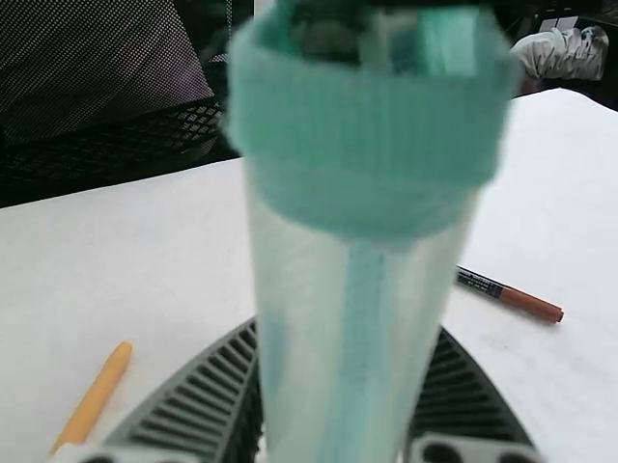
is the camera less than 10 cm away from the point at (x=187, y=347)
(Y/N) N
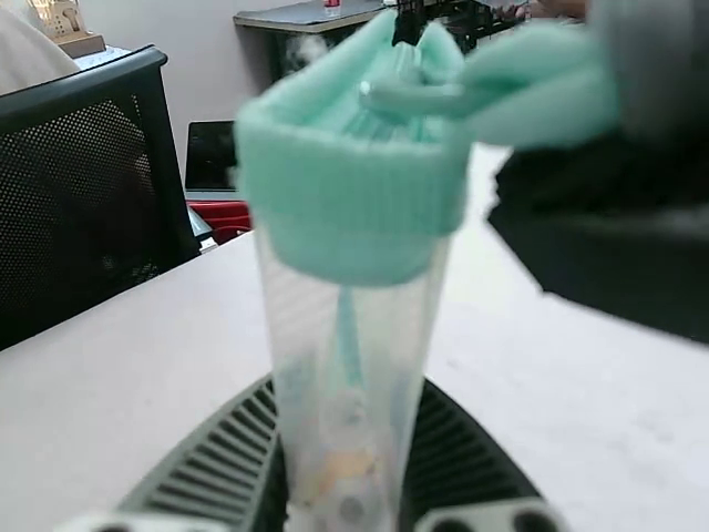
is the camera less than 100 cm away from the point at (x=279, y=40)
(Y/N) N
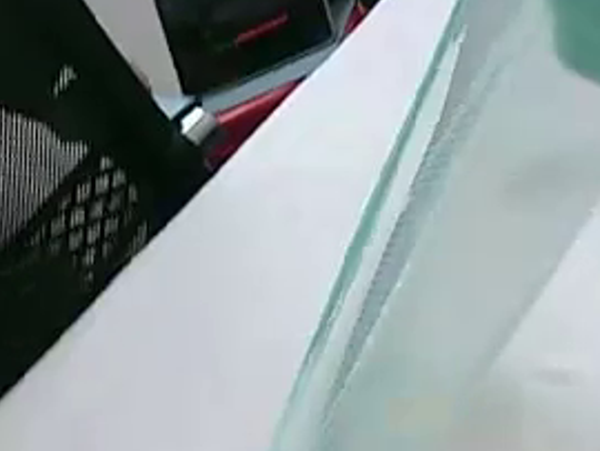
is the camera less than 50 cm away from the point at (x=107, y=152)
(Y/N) N
